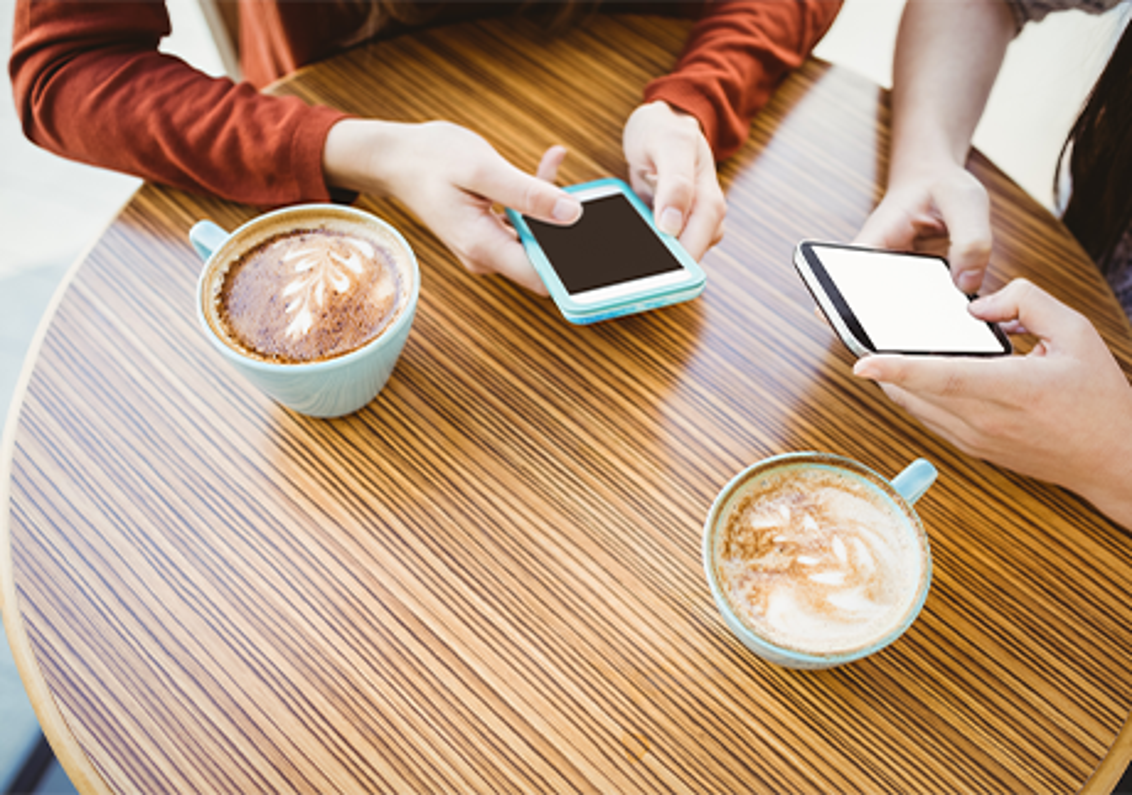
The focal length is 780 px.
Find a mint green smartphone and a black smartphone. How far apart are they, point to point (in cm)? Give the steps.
Mint green smartphone: pixel (609, 257), depth ≈ 41.8 cm
Black smartphone: pixel (894, 303), depth ≈ 39.4 cm
Gap across the image ≈ 14.5 cm
Depth gap = 41.8 - 39.4 = 2.4 cm
Distance = √(gap across the image² + depth gap²) = √(14.5² + 2.4²) = 14.7 cm
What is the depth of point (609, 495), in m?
0.378
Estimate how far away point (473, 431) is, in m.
0.394
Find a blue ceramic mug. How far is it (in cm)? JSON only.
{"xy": [308, 375], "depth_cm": 33.6}
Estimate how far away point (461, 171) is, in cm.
42.1
